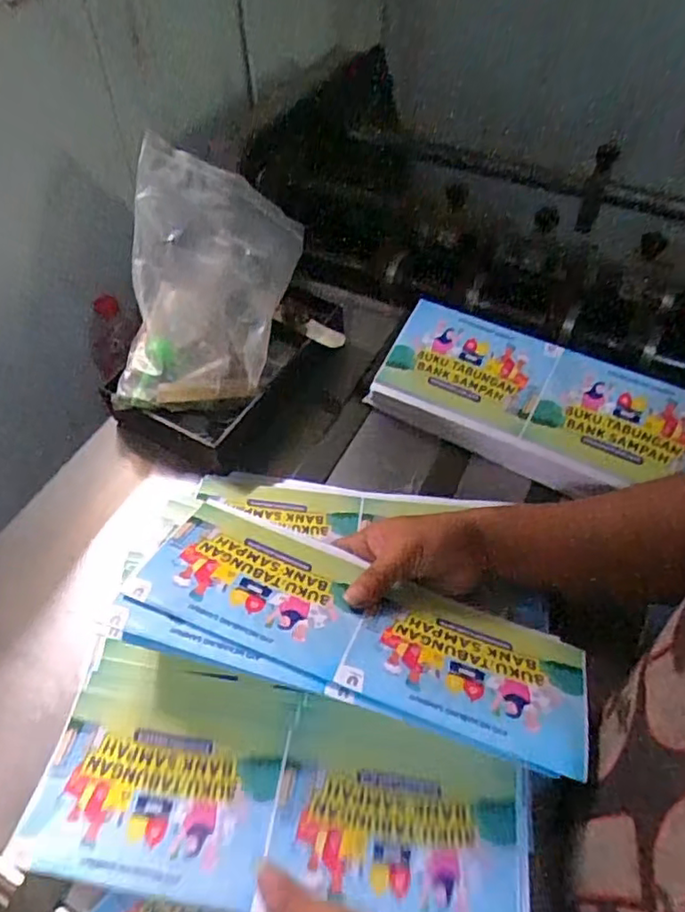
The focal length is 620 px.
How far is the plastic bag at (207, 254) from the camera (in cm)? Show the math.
Edges: (151, 131), (122, 410)
True size ≈ 27.5 cm
Size in pixels = sqrt((151 - 122)^2 + (410 - 131)^2) = 281 px
Distance from the camera = focal length * true size / size in pixels = 620 * 27.5 / 281 = 60.7 cm
